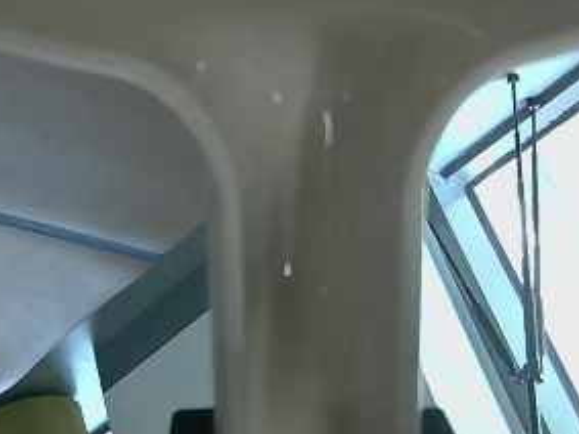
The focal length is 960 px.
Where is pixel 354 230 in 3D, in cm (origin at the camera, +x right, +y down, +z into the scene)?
(1.0, 0.2, 14.9)

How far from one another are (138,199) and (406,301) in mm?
445

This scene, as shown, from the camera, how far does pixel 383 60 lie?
0.527ft

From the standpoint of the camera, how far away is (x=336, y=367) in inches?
5.79

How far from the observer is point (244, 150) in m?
0.152

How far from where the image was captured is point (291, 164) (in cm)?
15.3

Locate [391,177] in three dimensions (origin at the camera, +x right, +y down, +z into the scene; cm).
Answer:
(1.6, -0.6, 15.0)

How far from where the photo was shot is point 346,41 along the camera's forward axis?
162mm

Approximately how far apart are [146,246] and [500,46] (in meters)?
0.487

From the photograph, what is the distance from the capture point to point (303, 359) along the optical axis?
0.148m

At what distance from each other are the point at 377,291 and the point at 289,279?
0.014m

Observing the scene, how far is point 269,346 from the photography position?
0.486 feet

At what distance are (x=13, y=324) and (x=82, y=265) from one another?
0.080 m

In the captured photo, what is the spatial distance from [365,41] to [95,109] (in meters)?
0.357

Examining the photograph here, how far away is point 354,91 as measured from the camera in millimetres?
158

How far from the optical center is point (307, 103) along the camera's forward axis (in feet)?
0.516

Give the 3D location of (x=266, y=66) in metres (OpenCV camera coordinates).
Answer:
(-0.004, -0.025, 0.160)
